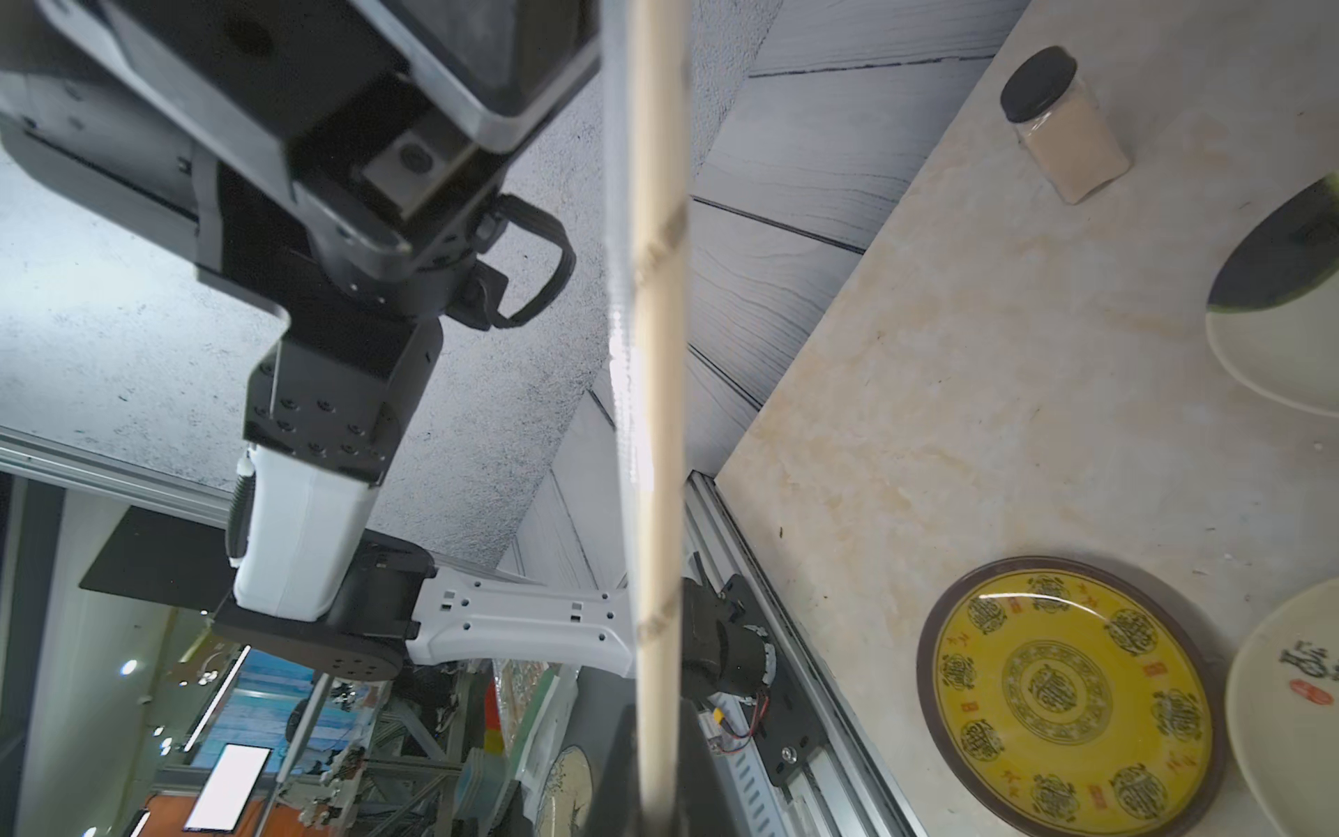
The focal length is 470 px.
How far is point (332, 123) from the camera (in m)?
0.079
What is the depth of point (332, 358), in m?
0.178
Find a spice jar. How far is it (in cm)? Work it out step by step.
Pixel: (1048, 102)
Edges: (1025, 61), (1098, 185)
Apparent size = sqrt((1098 - 1025)**2 + (185 - 61)**2) = 144 px
Actual size ~ 10.7 cm
Distance = focal length * actual size / apparent size = 470 * 10.7 / 144 = 34.9 cm
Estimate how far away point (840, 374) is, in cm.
53.7
